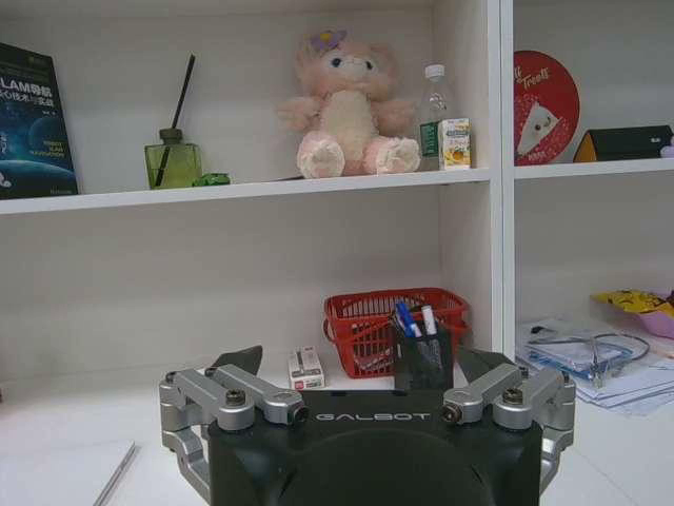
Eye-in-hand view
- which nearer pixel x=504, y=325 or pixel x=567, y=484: Pixel x=567, y=484
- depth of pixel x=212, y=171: 80.4 cm
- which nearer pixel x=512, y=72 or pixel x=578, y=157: Pixel x=512, y=72
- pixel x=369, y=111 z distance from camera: 72.2 cm
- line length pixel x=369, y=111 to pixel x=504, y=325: 42.4 cm
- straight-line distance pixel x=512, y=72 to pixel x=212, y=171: 54.8 cm
